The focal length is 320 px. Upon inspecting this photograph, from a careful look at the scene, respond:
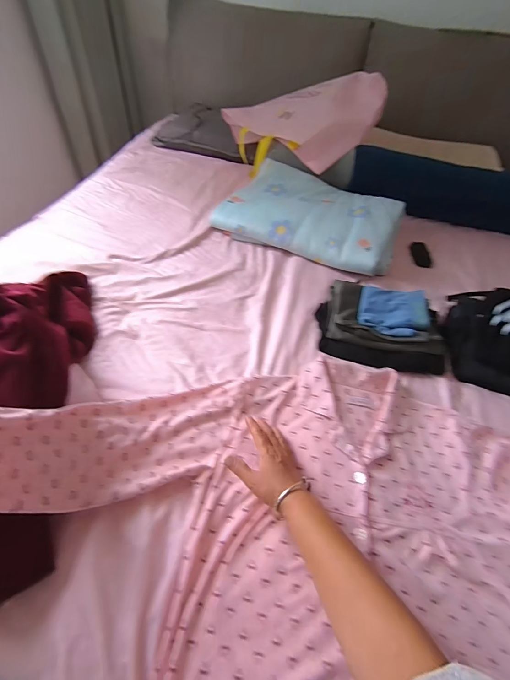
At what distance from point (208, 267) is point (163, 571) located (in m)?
0.66

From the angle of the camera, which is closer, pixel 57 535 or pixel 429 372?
pixel 57 535

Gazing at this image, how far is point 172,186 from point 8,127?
2.742 feet

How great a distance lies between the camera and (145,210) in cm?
103.8

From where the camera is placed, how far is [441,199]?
45.05 inches

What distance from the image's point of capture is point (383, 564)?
0.45 meters

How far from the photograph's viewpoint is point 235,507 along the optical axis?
485 millimetres

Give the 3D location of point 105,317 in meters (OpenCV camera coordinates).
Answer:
(-0.337, -0.051, 0.718)

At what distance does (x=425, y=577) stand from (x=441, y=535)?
0.07 metres

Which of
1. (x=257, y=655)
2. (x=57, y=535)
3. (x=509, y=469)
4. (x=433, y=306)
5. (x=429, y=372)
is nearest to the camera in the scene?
(x=257, y=655)

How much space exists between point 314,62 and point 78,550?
1.80m

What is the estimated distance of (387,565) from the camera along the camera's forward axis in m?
0.45

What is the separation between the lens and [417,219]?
1149 mm

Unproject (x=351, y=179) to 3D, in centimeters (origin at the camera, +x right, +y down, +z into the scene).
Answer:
(33.5, -55.6, 110.0)

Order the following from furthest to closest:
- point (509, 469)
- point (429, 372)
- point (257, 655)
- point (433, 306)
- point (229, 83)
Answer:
point (229, 83), point (433, 306), point (429, 372), point (509, 469), point (257, 655)

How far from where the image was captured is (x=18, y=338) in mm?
472

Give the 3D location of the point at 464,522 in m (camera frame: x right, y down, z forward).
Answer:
(0.331, 0.288, 0.501)

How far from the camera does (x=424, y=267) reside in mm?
973

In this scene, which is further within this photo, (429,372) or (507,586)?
(429,372)

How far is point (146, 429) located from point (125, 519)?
0.13 m

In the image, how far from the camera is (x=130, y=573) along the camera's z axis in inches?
16.64

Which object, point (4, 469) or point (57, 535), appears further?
point (57, 535)

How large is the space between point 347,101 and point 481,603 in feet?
4.38
